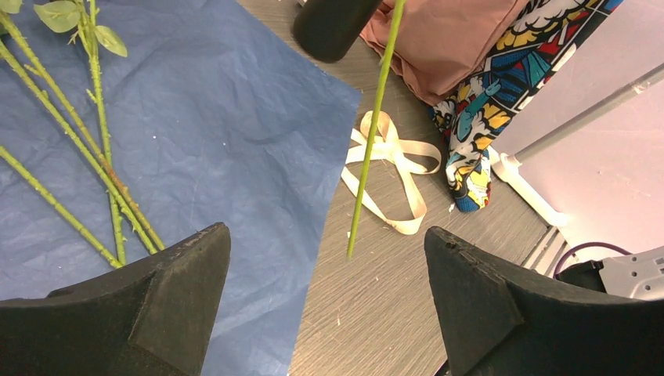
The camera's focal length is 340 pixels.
From where this photo was taken, how far away is the point at (114, 299)? Reply in plain English.
Roughly 0.069 m from the viewpoint.

the point at (542, 346) or the point at (557, 204) nearer to camera
Reply in plain English.
I'd say the point at (542, 346).

From the camera's point of view, how much farther is the point at (508, 231) than the point at (434, 251)? Reply in plain English.
Looks like 0.501 m.

What distance is the point at (81, 339) from the camera at? Reply in plain English.
Estimated at 0.060 m.

